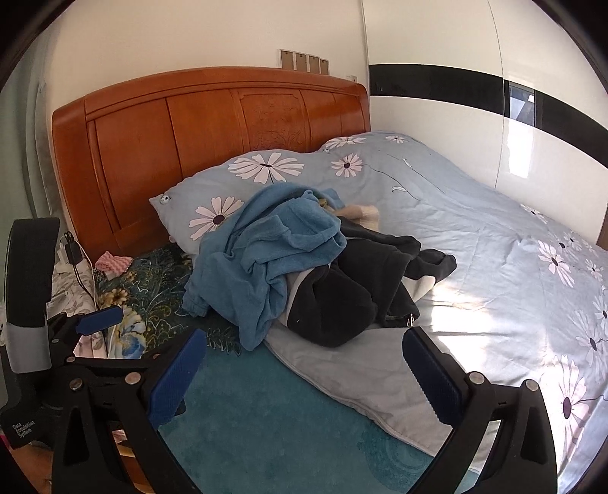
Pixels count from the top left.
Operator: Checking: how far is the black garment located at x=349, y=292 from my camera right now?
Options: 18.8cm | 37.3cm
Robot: 37.3cm
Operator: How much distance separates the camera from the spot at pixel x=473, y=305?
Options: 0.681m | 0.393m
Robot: 0.393m
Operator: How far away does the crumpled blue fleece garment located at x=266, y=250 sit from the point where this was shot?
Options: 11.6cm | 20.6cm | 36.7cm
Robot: 36.7cm
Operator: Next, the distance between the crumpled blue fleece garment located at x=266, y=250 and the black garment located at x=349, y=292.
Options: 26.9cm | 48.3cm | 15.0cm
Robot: 15.0cm
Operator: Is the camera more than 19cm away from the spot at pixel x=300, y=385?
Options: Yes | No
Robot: Yes
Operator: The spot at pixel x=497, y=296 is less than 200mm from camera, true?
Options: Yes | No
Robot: No
